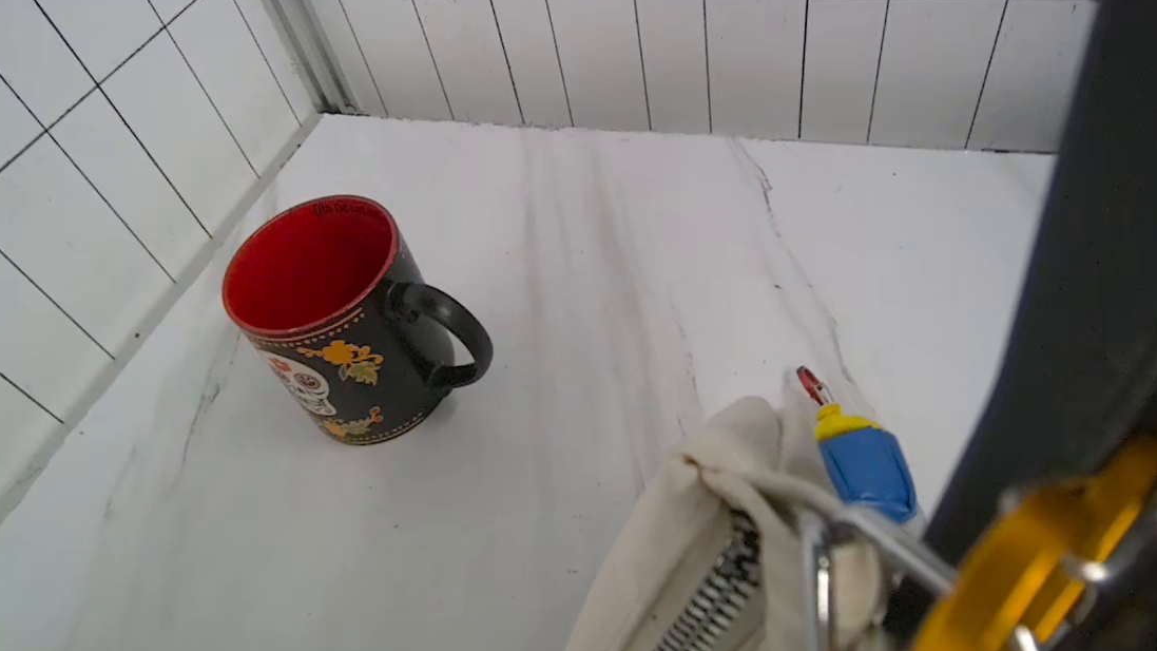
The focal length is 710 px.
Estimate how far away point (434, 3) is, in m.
0.641
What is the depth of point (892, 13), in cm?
53.2
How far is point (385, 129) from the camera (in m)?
0.650
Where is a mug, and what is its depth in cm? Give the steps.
Location: (389, 324)
Opposite edges: (272, 220), (429, 413)
Apparent size = sqrt((429 - 272)**2 + (413 - 220)**2) = 249 px
Actual size ~ 14.3 cm
Distance = focal length * actual size / apparent size = 710 * 14.3 / 249 = 40.8 cm
